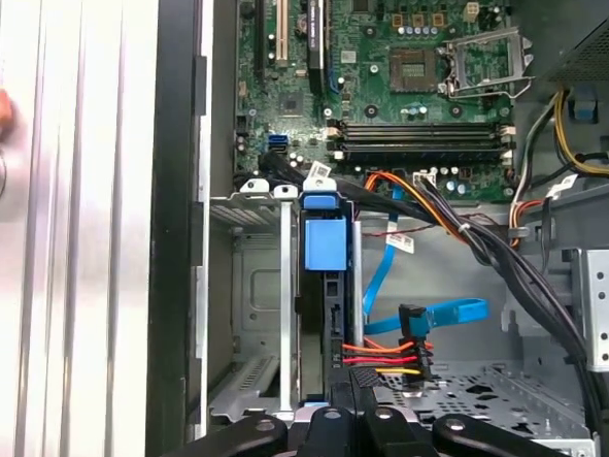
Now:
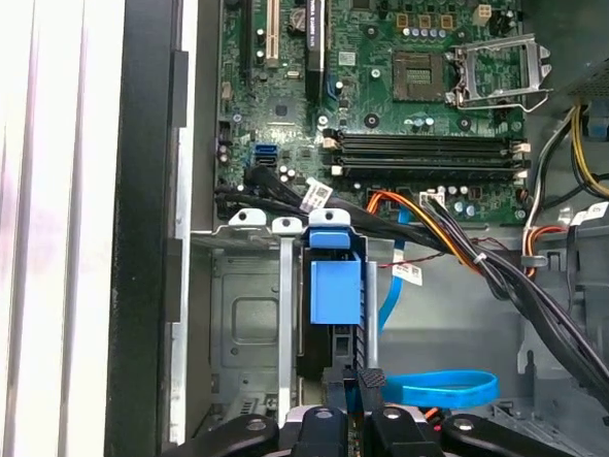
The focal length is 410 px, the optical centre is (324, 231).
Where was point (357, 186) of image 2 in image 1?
[357, 169]
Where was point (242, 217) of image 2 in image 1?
[250, 185]
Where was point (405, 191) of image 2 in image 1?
[399, 172]
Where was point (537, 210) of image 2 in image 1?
[524, 188]
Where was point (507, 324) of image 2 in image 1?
[496, 292]
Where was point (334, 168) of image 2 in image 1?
[336, 153]
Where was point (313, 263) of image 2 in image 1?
[307, 222]
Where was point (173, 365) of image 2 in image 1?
[197, 299]
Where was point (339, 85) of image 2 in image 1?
[341, 80]
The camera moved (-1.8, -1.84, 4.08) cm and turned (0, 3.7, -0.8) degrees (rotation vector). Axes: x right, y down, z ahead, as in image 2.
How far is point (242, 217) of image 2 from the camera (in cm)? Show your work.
Same point in image 1: (250, 185)
Lens distortion: small
With the camera's turn undone = (250, 185) rotated by (0, -3.7, 0.8) degrees = (223, 183)
Shift in y = 183 - 217 = -34 px
Pixels from centre = 183 - 231 = -48 px
Depth = (focal length * move down - pixels from centre * move ahead) / shift = (410 * (-1.84) - (-48) * 4.08) / (-34) = (-754.4 - (-195.84)) / (-34) = -558.56 / (-34) = 16.4 cm
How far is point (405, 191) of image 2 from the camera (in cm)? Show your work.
Same point in image 1: (399, 172)
Lens distortion: small
With the camera's turn undone = (399, 172) rotated by (0, -3.7, 0.8) degrees = (373, 173)
Shift in x = 373 - 405 = -32 px
Pixels from centre = 373 - 324 = 49 px
Depth = (focal length * move right - pixels from centre * move ahead) / shift = (410 * (-1.8) - 49 * 4.08) / (-32) = (-738 - 199.92) / (-32) = -937.92 / (-32) = 29.3 cm
